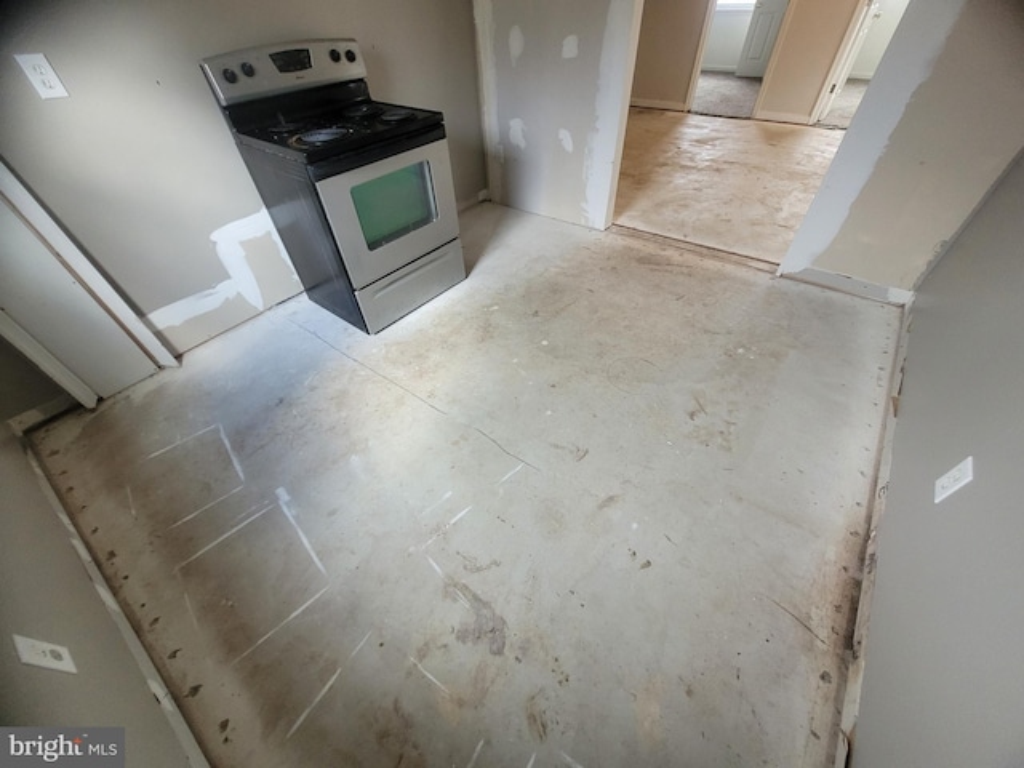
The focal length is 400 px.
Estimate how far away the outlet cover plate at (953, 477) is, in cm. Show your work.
Opposite edges: (972, 457), (934, 503)
Physical size ≈ 13.2 cm
Size in pixels = sqrt((972 - 934)^2 + (503 - 457)^2) = 60 px
Distance from the camera = focal length * physical size / size in pixels = 400 * 13.2 / 60 = 88.0 cm
